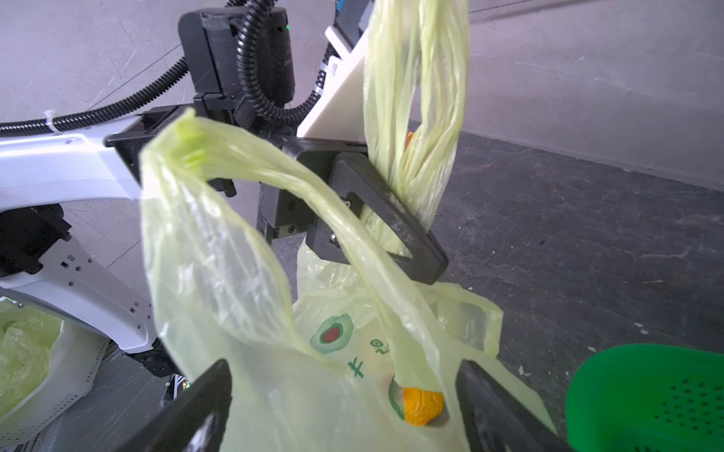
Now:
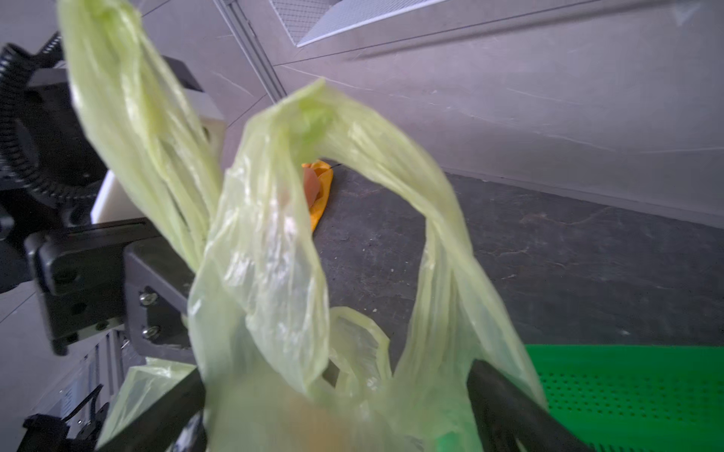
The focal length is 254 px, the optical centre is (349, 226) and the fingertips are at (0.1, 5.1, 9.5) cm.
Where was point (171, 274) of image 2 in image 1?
[374, 183]
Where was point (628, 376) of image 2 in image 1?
out of view
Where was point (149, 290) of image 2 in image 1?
[351, 196]
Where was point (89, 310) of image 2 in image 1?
[296, 210]
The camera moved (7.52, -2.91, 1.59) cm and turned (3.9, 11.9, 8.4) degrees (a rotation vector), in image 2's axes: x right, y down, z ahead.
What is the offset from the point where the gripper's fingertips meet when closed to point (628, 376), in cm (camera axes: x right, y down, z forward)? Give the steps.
Same point in image 1: out of view, so can't triangulate
Depth by eye ≈ 18.5 cm
Right of the camera ≈ 20.4 cm
Down from the camera ≈ 10.2 cm
Offset = (right, down, depth) - fingertips = (20.4, 10.2, 18.5) - (0.1, 5.1, 9.5) = (20.3, 5.1, 9.0) cm
If I closed now, would that point be between the fingertips? no
